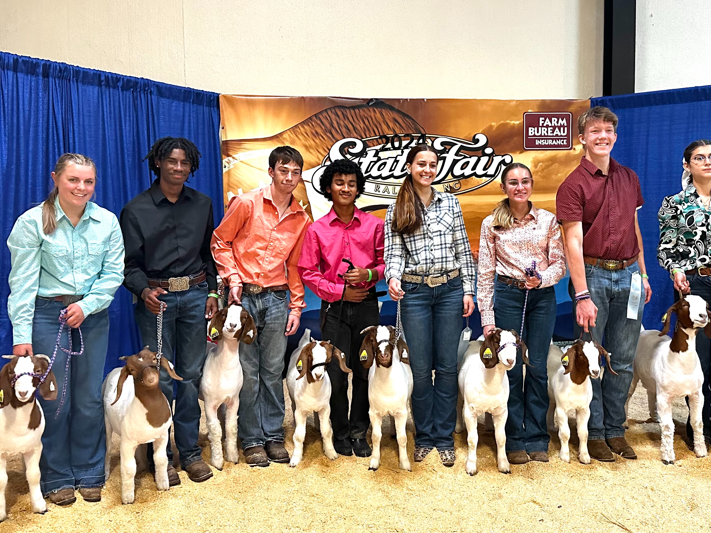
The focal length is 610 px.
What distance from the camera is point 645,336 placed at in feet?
13.4

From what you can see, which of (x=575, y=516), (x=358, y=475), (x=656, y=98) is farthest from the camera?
(x=656, y=98)

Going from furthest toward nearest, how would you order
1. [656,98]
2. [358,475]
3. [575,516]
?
[656,98] > [358,475] > [575,516]

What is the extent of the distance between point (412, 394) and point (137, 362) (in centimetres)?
161

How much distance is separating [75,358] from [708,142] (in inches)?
150

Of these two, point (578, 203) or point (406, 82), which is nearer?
point (578, 203)

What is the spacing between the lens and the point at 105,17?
6.20m

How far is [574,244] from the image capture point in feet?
11.4

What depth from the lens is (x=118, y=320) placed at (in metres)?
5.19

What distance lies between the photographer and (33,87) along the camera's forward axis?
443 cm

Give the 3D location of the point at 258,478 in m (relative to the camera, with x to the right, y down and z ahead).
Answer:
(-0.55, 1.24, 3.71)

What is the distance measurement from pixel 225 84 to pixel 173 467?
3.89 metres

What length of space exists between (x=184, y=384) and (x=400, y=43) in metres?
4.20

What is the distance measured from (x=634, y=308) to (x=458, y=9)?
159 inches

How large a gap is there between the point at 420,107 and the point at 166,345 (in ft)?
11.0

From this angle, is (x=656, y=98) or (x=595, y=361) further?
(x=656, y=98)

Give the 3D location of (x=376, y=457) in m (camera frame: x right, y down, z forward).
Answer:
(0.14, 1.15, 3.75)

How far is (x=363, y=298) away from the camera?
12.3ft

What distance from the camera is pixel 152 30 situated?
619 cm

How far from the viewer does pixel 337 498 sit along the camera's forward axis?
11.2ft

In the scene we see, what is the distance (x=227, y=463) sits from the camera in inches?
154

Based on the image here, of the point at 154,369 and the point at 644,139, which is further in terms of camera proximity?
the point at 644,139

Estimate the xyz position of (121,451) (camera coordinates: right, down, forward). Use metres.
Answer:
(-1.20, 0.96, 3.37)
